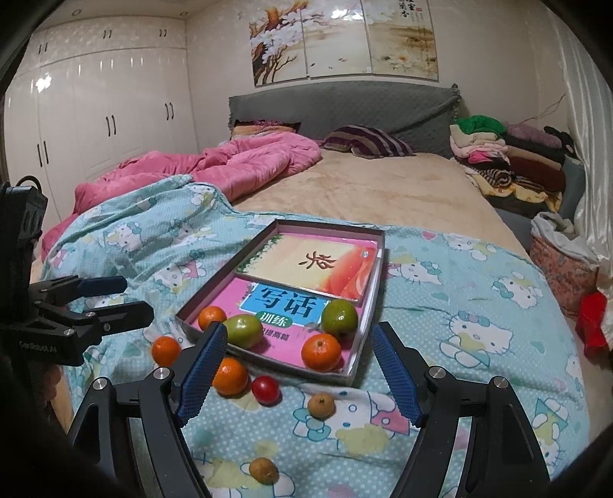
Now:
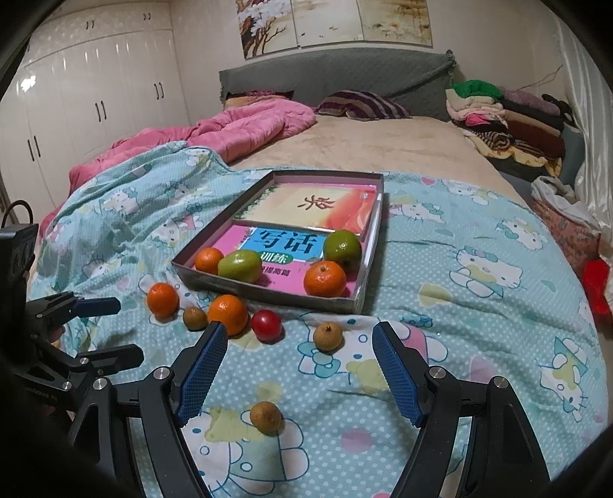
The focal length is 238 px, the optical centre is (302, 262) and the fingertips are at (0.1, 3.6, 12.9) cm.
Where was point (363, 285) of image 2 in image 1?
[357, 354]
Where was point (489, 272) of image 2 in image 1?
[480, 339]
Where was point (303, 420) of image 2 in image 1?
[295, 474]
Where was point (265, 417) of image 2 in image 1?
[263, 472]
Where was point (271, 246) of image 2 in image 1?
[272, 306]
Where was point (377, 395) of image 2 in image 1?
[361, 459]
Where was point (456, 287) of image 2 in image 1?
[445, 359]
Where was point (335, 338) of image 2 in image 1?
[327, 408]
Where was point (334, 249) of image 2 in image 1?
[332, 321]
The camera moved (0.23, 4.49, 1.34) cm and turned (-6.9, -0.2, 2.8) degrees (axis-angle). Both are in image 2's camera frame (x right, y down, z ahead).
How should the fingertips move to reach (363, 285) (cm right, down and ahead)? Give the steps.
In image 1: (357, 354)
Lens distortion: too large to triangulate
Depth by eye ≈ 20.0 cm
Right of the camera ≈ 5.3 cm
Down from the camera ≈ 2.0 cm
From the fingertips = (right, down, depth) − fingertips = (5.3, 2.0, 20.0) − (0.1, 3.6, 12.9) = (5.2, -1.6, 7.1) cm
If I closed now, would that point be between the fingertips? no
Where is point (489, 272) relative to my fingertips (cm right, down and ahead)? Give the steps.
In image 1: (480, 339)
Lens distortion: too large to triangulate
Depth by eye ≈ 21.3 cm
Right of the camera ≈ 21.9 cm
Down from the camera ≈ 1.2 cm
From the fingertips = (right, down, depth) − fingertips = (21.9, 1.2, 21.3) − (0.1, 3.6, 12.9) = (21.8, -2.4, 8.4) cm
If I closed now, would that point be between the fingertips? no
